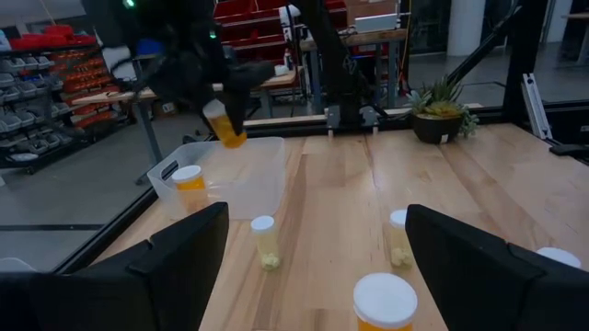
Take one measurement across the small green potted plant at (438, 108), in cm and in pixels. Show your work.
Real size ≈ 12.1 cm
Opposite edges: (429, 86), (452, 139)
Apparent size = √((452 - 429)² + (139 - 86)²) = 58 px
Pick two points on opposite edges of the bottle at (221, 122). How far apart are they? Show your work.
Real size ≈ 7.7 cm
Opposite edges: (207, 104), (240, 146)
Apparent size = √((240 - 207)² + (146 - 104)²) = 53 px
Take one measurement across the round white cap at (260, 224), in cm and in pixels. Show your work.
Real size ≈ 2.6 cm
Opposite edges: (250, 224), (273, 224)
Apparent size = 273 - 250 = 23 px
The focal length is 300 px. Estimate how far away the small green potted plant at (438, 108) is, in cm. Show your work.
Distance = focal length · real size / apparent size = 300 · 12.1 / 58 = 62.6 cm
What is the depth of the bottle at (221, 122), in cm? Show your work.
Distance = focal length · real size / apparent size = 300 · 7.7 / 53 = 43.6 cm
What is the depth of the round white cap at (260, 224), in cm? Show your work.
Distance = focal length · real size / apparent size = 300 · 2.6 / 23 = 33.9 cm
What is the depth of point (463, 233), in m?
0.081
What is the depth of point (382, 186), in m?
0.488
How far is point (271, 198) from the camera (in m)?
0.445
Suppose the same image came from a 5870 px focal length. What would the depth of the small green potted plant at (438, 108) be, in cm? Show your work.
Distance = focal length · real size / apparent size = 5870 · 12.1 / 58 = 1224.6 cm
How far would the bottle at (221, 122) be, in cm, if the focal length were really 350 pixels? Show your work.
Distance = focal length · real size / apparent size = 350 · 7.7 / 53 = 50.8 cm
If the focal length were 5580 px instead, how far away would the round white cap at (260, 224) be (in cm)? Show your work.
Distance = focal length · real size / apparent size = 5580 · 2.6 / 23 = 630.8 cm
